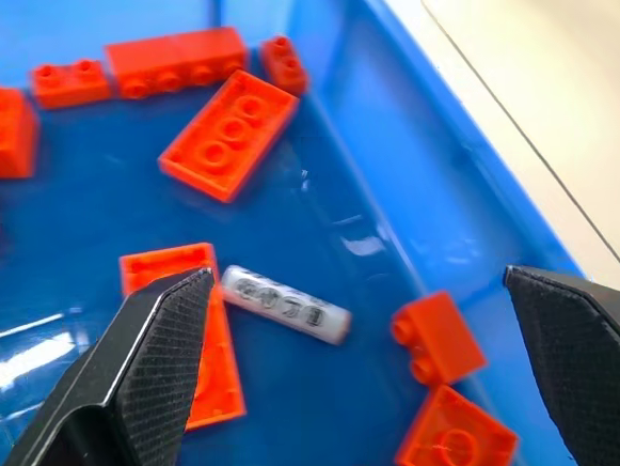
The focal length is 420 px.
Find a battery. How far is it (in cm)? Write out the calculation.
Location: (285, 304)
Endpoints: (222, 280), (348, 331)
Size in pixels = sqrt((348 - 222)^2 + (331 - 280)^2) = 136 px
Actual size: about 4.9 cm
Distance from the camera = focal length * actual size / size in pixels = 420 * 4.9 / 136 = 15.1 cm
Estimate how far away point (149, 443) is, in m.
0.066
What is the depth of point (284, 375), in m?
0.144
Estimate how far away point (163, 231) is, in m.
0.162
